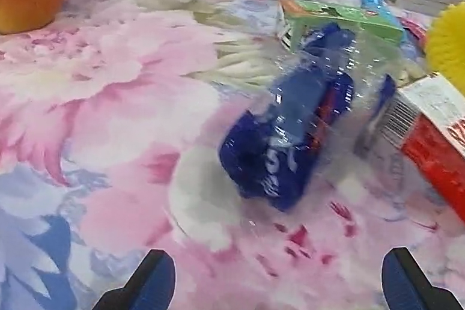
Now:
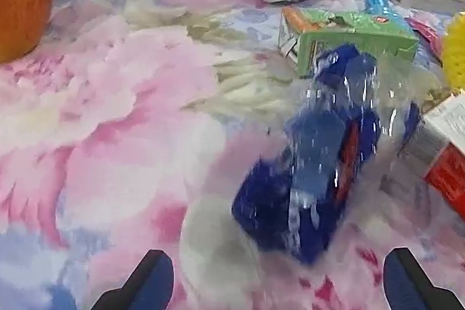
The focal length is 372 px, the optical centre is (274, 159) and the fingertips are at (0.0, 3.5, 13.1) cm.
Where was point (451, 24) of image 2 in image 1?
[436, 19]
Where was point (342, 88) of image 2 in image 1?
[322, 55]
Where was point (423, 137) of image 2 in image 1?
[398, 108]
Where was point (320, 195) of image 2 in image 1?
[297, 143]
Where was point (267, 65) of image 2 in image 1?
[263, 46]
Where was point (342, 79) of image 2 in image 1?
[323, 49]
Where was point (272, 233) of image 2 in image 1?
[253, 180]
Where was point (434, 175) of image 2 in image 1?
[408, 146]
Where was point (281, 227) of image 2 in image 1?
[261, 175]
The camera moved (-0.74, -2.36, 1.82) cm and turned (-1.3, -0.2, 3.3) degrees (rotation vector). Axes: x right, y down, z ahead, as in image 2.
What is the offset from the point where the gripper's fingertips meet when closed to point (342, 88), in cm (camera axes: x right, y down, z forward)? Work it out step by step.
Match in image 1: (322, 55)
Lens distortion: small
Corrected for the turn = (322, 55) rotated by (1.3, 0.2, -3.3) degrees = (317, 43)
Parallax in y = 43 - 88 = -45 px
Pixels from centre = 43 - 159 = -116 px
Depth = (focal length × move down - pixels from centre × move ahead) / parallax = (372 × (-2.36) - (-116) × 1.82) / (-45) = (-877.92 - (-211.12)) / (-45) = -666.8 / (-45) = 14.8 cm
Right of the camera = (x - centre x) × depth / focal length = (342 - 274) × 14.8 / 372 = 2.7 cm
Down from the camera = (y - centre y) × depth / focal length = (88 - 159) × 14.8 / 372 = -2.8 cm
From the fingertips = (right, down, depth) - fingertips = (2.7, -2.8, 14.8) - (0.0, 3.5, 13.1) = (2.7, -6.3, 1.7) cm
If I closed now, would that point be between the fingertips? no
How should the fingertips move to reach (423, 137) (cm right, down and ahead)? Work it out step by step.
Match in image 1: (398, 108)
Lens distortion: small
Corrected for the turn = (398, 108) rotated by (1.3, 0.2, -3.3) degrees = (396, 92)
Parallax in y = 92 - 137 = -45 px
Pixels from centre = 92 - 159 = -67 px
Depth = (focal length × move down - pixels from centre × move ahead) / parallax = (372 × (-2.36) - (-67) × 1.82) / (-45) = (-877.92 - (-121.94)) / (-45) = -755.98 / (-45) = 16.8 cm
Right of the camera ≈ 7.2 cm
Down from the camera ≈ -1.0 cm
From the fingertips = (right, down, depth) - fingertips = (7.2, -1.0, 16.8) - (0.0, 3.5, 13.1) = (7.2, -4.5, 3.7) cm
If I closed now, would that point be between the fingertips? no
